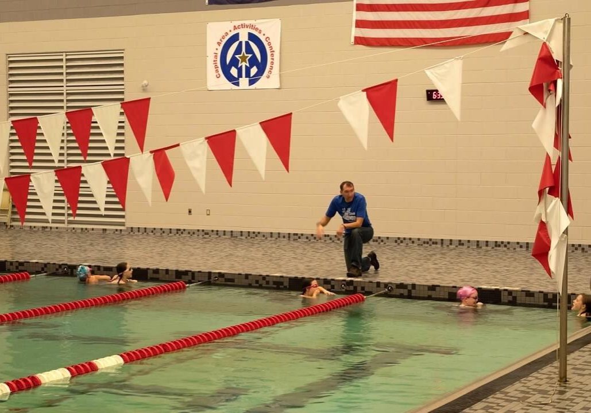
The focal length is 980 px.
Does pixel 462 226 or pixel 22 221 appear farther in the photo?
pixel 462 226

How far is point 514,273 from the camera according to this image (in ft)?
34.7

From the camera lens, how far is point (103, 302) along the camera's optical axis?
9711 mm

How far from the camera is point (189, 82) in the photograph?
1500cm

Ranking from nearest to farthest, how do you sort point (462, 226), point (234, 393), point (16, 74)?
point (234, 393) < point (462, 226) < point (16, 74)

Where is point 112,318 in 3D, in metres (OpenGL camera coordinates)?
(-1.66, -1.01, -8.88)

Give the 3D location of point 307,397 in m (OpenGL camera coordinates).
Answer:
(0.07, -1.12, -5.76)

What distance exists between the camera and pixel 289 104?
14.3 m

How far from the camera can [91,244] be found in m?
14.0

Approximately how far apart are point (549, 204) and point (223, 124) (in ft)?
31.0

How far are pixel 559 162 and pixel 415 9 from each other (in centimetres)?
810

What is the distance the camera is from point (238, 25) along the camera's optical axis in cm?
1463

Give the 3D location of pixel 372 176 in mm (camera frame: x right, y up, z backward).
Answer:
(1084, 417, -13844)

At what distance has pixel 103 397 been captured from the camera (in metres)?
5.80

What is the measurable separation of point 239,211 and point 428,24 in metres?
3.95

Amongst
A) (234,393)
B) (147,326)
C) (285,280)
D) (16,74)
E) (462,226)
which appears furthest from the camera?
(16,74)

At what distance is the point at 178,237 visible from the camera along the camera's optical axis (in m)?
15.0

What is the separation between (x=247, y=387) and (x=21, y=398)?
4.39 ft

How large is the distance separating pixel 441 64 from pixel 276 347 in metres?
2.43

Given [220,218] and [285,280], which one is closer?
[285,280]

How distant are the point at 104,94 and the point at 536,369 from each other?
35.9ft

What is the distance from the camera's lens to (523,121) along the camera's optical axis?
42.2 ft

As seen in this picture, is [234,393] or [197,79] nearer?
[234,393]
